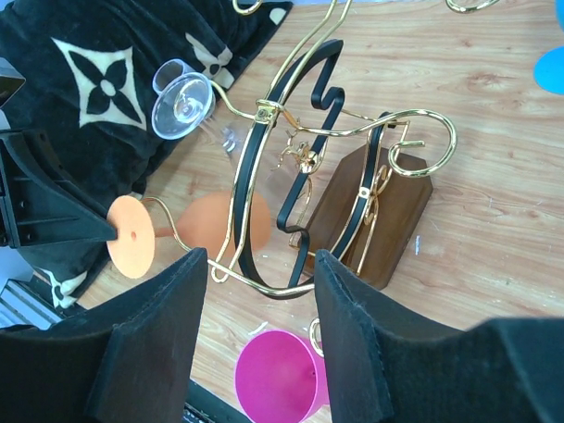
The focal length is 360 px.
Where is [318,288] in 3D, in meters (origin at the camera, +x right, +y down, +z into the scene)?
(0.014, 0.030, 0.139)

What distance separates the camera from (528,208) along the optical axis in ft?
1.43

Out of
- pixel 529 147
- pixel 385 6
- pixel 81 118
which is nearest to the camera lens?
pixel 529 147

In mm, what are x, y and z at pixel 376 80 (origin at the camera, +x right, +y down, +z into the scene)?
(153, -211, 583)

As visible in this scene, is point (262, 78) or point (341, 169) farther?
point (262, 78)

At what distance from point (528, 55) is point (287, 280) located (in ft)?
1.51

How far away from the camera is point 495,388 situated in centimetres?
3.5

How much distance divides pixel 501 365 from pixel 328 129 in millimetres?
324

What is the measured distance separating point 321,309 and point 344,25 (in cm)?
64.8

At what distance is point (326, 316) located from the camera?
117mm

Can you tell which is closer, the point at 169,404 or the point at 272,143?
the point at 169,404

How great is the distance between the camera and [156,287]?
10.0 centimetres

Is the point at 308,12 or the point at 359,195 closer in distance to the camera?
the point at 359,195

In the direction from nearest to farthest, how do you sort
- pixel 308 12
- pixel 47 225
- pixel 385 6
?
pixel 47 225 < pixel 385 6 < pixel 308 12

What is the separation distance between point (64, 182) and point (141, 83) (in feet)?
1.02

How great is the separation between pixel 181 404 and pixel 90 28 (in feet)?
1.94

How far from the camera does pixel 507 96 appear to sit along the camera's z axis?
49.0 centimetres

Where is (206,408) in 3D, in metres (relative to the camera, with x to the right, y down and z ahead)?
(-0.109, 0.284, 0.514)

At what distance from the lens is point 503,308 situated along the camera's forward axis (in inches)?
16.19

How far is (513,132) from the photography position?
47.1cm

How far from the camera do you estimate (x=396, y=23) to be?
60.5 centimetres

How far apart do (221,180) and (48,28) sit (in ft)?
1.12

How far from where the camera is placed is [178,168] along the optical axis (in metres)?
0.69
